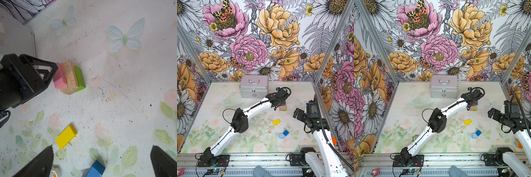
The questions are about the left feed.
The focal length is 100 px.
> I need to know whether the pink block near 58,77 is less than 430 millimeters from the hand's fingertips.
yep
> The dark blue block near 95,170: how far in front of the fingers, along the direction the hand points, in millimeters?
69 millimeters
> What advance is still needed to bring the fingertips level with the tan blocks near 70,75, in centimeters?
19.9 centimeters
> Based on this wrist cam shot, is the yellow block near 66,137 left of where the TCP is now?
yep
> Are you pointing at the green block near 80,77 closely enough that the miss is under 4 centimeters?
nope
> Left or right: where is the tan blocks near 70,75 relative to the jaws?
left
